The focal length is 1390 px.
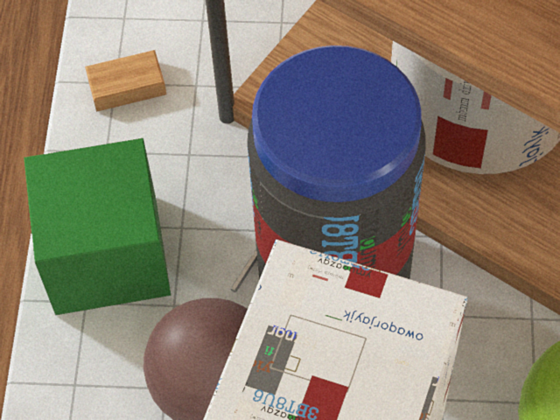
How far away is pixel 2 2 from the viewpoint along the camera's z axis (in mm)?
1506

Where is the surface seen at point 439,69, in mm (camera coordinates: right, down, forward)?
(68, -60, 592)

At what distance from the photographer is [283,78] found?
530 millimetres

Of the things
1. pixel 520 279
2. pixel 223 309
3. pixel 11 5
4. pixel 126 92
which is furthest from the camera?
pixel 11 5

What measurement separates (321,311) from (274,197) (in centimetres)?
9.3

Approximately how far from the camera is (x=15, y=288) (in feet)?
4.380

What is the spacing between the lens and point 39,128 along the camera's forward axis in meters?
1.425

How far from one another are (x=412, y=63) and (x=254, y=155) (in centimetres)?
10.8

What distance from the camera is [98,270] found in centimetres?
60.9

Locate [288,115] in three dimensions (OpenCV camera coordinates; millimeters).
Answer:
(3, -35, 522)

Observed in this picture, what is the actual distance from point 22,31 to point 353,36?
33.64 inches

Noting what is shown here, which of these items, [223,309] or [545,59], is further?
[223,309]

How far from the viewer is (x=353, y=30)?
27.54 inches

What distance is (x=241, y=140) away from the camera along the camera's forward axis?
0.684m

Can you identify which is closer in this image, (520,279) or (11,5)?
(520,279)

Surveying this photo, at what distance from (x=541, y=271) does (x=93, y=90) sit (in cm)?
23.4

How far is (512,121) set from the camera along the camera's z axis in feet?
2.005
